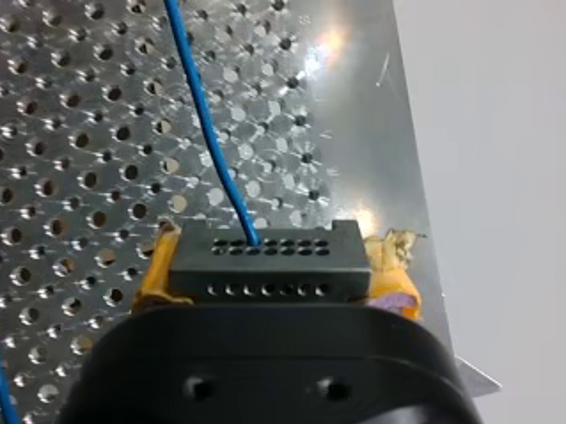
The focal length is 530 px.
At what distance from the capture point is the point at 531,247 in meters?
0.333

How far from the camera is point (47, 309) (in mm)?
277

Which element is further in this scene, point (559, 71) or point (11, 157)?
point (559, 71)

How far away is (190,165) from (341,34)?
0.366ft

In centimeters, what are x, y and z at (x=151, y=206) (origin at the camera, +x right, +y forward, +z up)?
(-7.0, 28.5, 0.3)

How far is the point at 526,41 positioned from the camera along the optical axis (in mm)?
332

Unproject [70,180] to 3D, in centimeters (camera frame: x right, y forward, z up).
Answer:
(-11.1, 27.8, 1.7)

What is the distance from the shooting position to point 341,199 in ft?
0.994

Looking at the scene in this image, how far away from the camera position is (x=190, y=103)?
0.938ft

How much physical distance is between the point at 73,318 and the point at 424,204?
0.204 m

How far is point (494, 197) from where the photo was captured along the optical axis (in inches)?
12.92

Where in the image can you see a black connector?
[267,254]

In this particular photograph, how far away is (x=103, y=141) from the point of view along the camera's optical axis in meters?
0.280

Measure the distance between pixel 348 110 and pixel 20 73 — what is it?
0.174m

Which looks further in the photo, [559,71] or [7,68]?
[559,71]

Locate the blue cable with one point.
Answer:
(204, 125)

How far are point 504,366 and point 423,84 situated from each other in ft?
0.587

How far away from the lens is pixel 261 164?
29.4 centimetres
